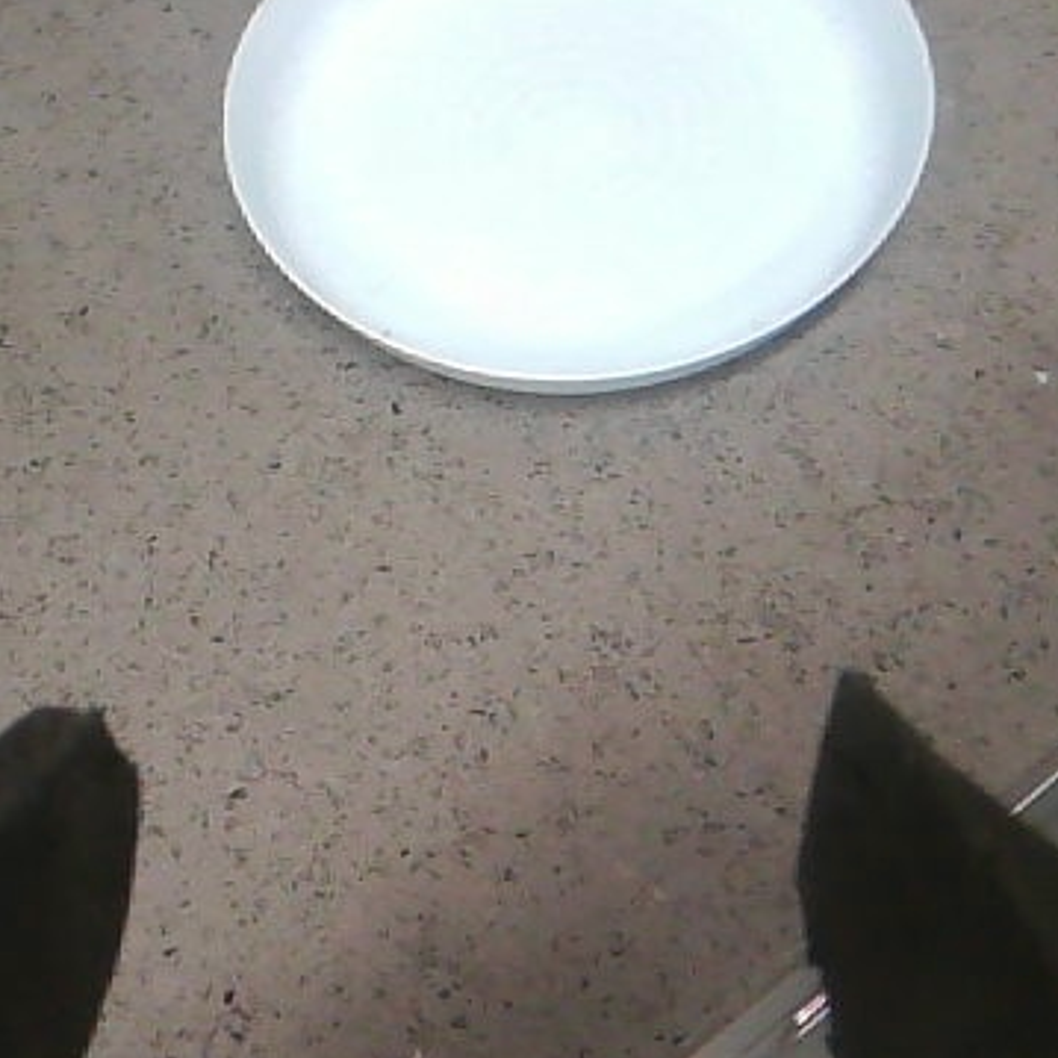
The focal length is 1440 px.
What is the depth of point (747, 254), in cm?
36.7
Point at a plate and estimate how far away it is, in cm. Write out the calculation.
Position in the image: (579, 110)
Edges: (225, 119), (932, 119)
Apparent size = 932 - 225 = 707 px
Physical size ≈ 18.2 cm
Distance from the camera = focal length × physical size / apparent size = 1440 × 18.2 / 707 = 37.1 cm
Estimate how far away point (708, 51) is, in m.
0.402
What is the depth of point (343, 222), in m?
0.380
